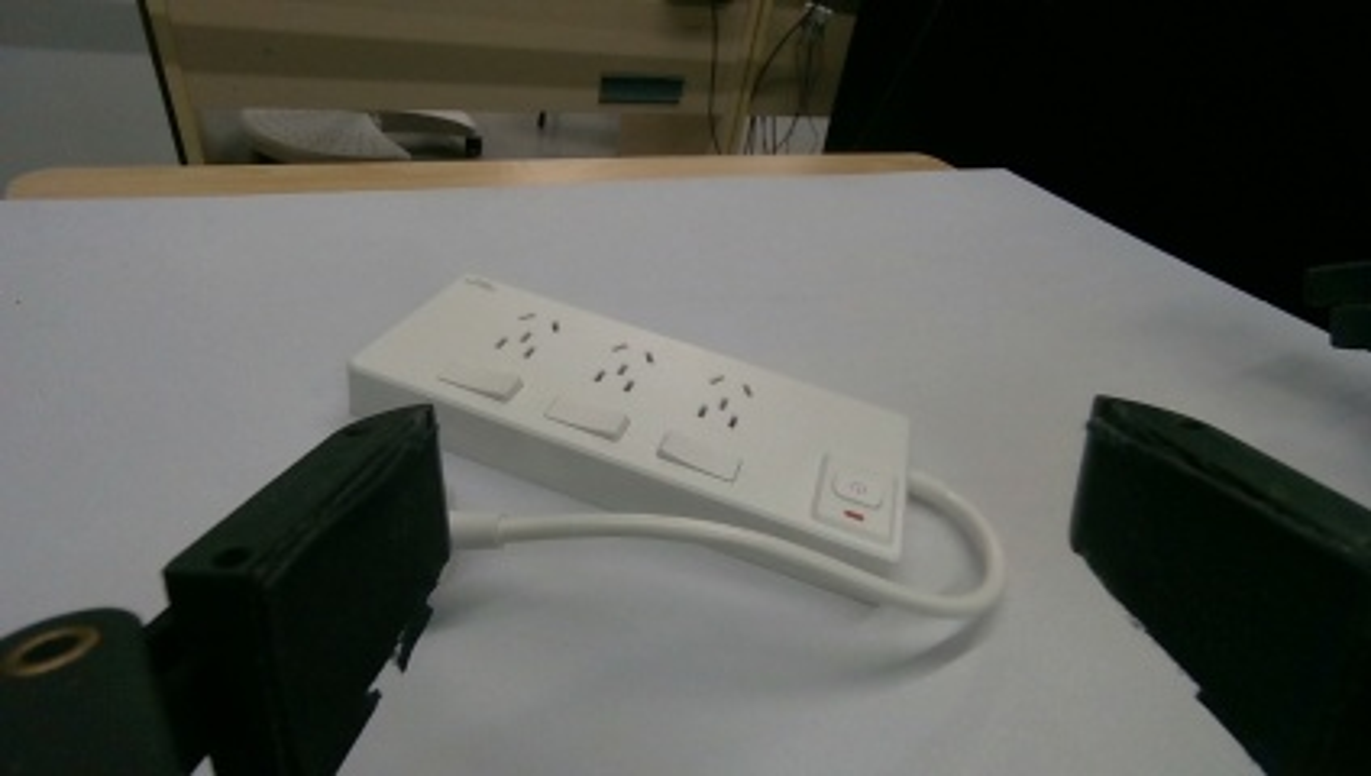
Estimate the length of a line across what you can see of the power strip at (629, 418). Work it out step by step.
True span ≈ 21.1 cm
Opposite edges: (383, 336), (905, 510)
Span in the image = √((905 − 383)² + (510 − 336)²) = 550 px
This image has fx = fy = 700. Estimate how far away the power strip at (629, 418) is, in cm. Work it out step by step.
Distance from the camera = focal length × true span / span in the image = 700 × 21.1 / 550 = 26.9 cm
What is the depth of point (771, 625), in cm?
23.3
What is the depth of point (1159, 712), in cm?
23.1
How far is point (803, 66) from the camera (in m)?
1.867
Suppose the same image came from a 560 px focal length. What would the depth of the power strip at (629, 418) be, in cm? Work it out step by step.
Distance from the camera = focal length × true span / span in the image = 560 × 21.1 / 550 = 21.5 cm
